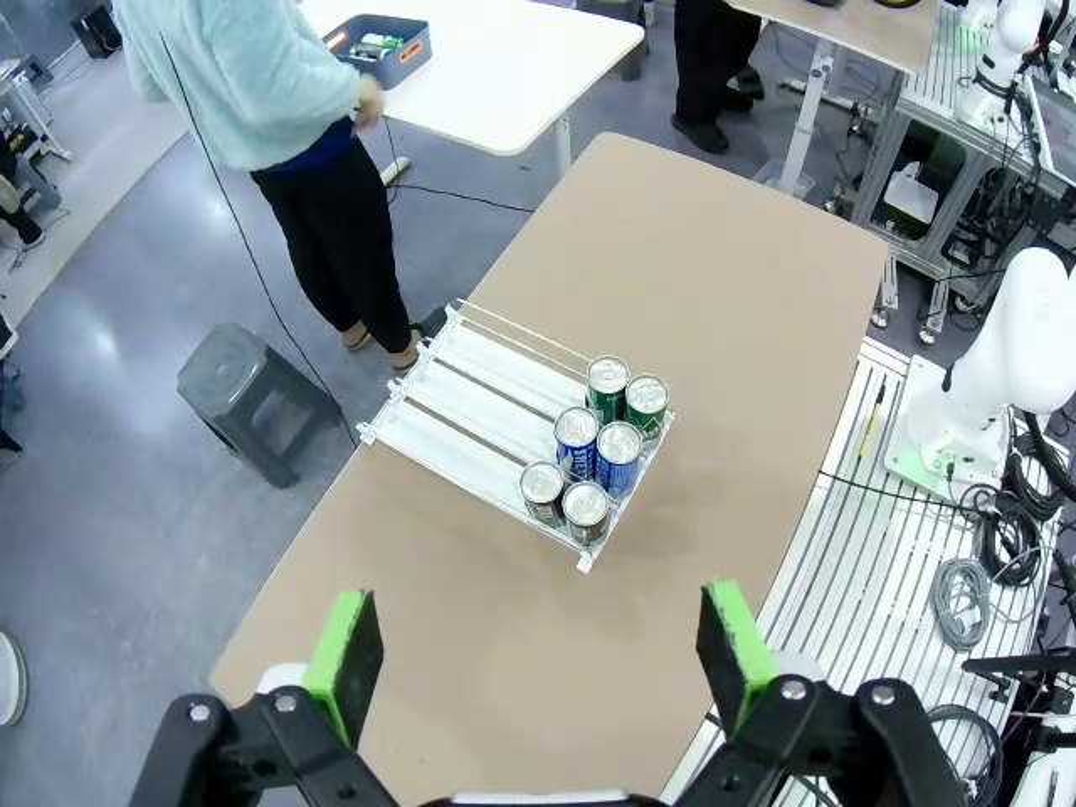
the blue can at x=617, y=437 grasp width: 47 mm.
the blue can at x=617, y=437–the green can at x=648, y=394 distance: 68 mm.
